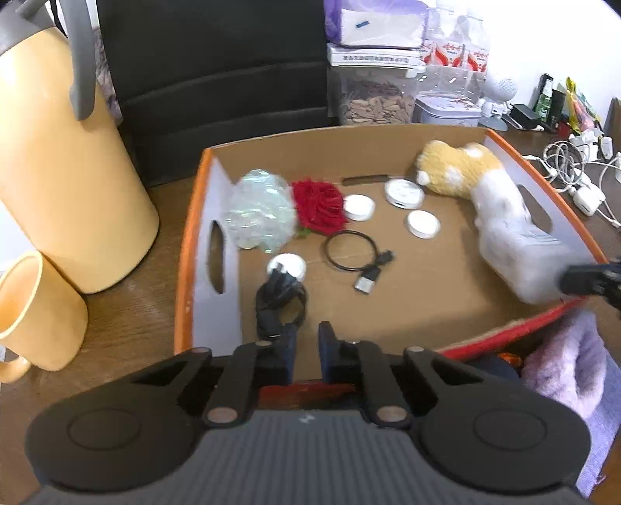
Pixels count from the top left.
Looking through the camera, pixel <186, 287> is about 6 inches away.
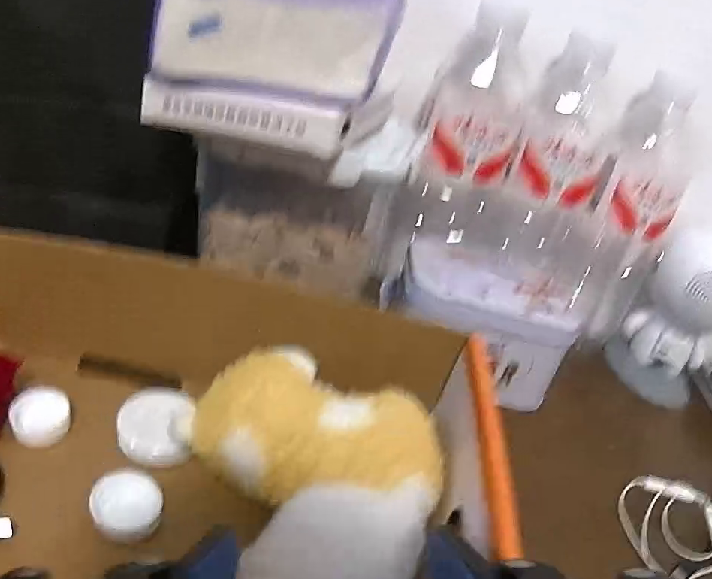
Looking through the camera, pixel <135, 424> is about 9 inches away.
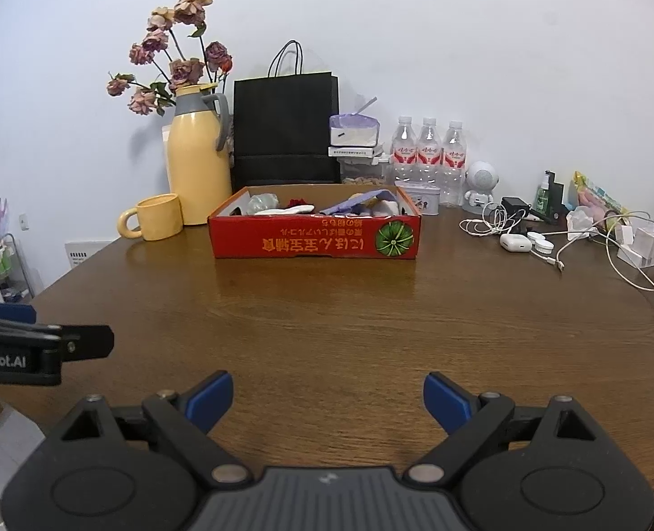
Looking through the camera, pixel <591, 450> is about 2 inches away.
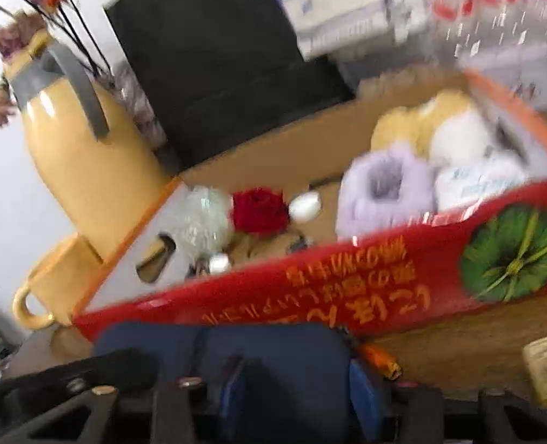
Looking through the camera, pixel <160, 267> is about 14 inches away.
